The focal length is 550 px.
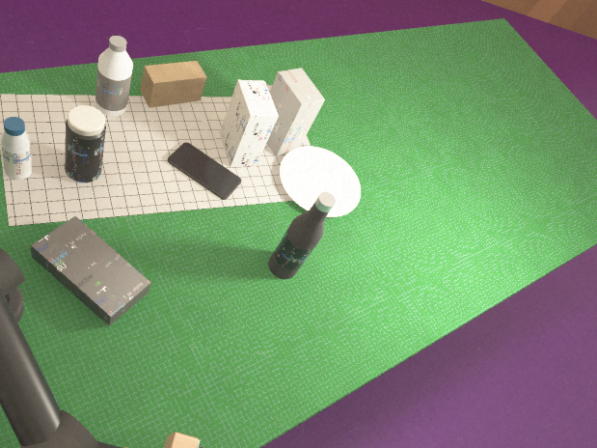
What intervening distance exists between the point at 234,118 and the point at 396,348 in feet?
1.843

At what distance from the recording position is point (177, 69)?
3.821 ft

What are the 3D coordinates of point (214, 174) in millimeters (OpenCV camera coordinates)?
(-172, -102, 1129)

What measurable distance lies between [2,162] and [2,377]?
0.513m

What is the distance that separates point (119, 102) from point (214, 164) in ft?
0.729

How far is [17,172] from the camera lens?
38.01 inches

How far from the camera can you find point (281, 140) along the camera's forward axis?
3.902 ft

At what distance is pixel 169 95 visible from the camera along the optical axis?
1.171 meters

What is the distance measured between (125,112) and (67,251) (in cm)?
37.0

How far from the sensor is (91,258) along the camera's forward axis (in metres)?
0.910

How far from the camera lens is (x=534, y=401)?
204.6 centimetres

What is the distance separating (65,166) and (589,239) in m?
1.309

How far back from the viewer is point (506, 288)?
1.255m

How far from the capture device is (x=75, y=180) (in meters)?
1.010

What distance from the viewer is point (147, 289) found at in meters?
0.928

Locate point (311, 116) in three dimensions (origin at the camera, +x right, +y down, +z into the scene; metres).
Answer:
(0.027, -0.228, 1.156)

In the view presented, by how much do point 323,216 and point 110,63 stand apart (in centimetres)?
49.9

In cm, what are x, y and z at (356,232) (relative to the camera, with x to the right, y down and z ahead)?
(12.7, 1.8, 118.9)
